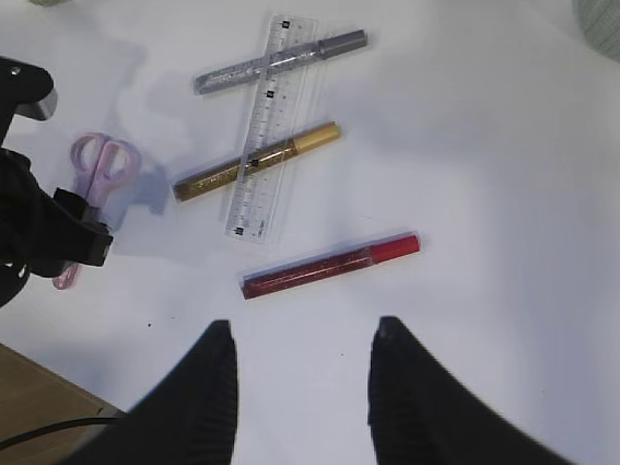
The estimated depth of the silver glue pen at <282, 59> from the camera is 38.3 centimetres.
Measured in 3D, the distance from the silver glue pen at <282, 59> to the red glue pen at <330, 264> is 15.0 centimetres.
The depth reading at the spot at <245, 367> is 39.8 centimetres.
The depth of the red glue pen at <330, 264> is 37.6 centimetres.
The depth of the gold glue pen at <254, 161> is 38.5 centimetres.
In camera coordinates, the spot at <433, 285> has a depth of 37.4 centimetres.
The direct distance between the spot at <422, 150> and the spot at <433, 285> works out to 9.4 centimetres.
